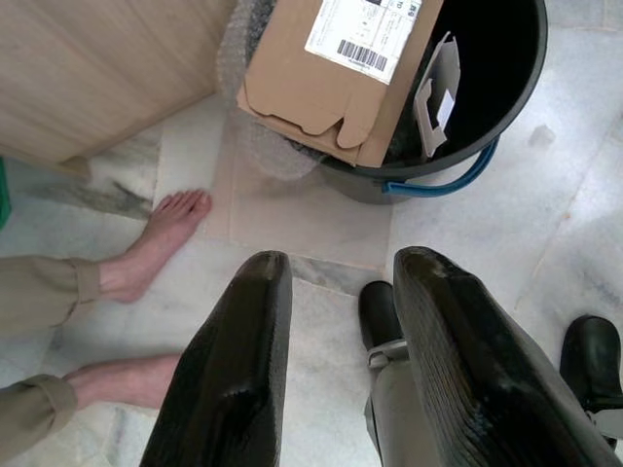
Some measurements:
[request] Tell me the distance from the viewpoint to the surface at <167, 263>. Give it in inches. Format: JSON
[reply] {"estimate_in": 28.2}
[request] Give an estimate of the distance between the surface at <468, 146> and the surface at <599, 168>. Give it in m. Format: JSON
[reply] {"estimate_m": 0.388}
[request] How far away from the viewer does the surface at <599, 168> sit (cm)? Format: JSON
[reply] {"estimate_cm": 64.0}
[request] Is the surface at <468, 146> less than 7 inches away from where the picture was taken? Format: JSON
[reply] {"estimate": false}
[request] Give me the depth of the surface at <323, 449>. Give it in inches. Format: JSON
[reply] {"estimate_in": 24.6}
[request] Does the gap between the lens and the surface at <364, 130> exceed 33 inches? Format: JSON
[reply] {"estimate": false}
